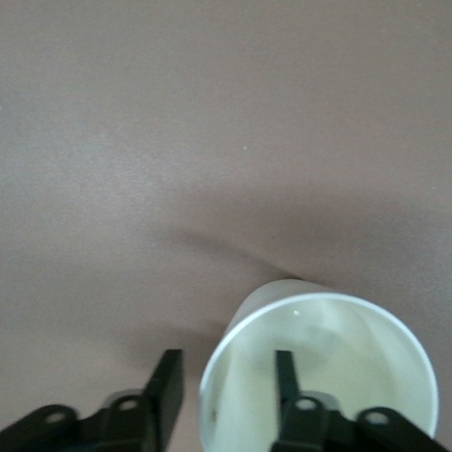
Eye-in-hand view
1. Is the cup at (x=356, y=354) right of the gripper or left of it?
right
2. Given the gripper's current pointing direction, how far ahead of the fingertips is the cup?
roughly 3.0 centimeters
